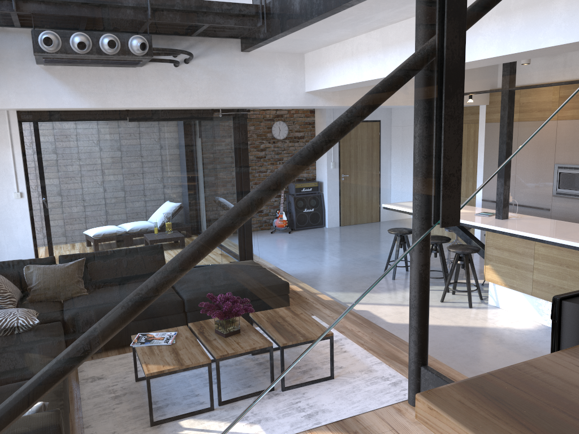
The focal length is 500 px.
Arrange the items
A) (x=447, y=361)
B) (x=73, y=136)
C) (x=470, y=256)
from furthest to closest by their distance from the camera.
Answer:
1. (x=470, y=256)
2. (x=447, y=361)
3. (x=73, y=136)

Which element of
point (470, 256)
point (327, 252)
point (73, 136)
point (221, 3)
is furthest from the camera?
point (470, 256)

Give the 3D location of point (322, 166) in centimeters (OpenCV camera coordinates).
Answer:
(3, -6, 50)

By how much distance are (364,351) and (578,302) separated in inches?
136

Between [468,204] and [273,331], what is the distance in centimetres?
801

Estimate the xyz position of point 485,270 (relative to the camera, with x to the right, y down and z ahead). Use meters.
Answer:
(2.14, 0.50, 5.46)

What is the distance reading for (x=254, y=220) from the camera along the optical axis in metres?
0.48

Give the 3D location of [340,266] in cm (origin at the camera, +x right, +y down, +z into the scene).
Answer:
(5, 4, 53)

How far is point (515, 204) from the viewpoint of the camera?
7.12 metres

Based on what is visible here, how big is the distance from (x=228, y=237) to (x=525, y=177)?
731 cm

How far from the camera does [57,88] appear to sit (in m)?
0.39

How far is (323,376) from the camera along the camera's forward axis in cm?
361

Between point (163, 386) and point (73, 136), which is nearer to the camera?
point (73, 136)

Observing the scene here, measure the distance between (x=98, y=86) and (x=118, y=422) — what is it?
0.29 m

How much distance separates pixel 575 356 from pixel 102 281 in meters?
0.54

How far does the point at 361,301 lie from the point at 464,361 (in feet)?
5.62

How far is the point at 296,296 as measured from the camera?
0.51 metres

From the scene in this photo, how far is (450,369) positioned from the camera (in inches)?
153

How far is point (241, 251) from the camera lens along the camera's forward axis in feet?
1.57

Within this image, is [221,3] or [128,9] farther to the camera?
[221,3]

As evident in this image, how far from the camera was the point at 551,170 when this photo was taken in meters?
6.58

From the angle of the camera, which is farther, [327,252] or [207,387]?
[327,252]

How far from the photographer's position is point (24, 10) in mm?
374
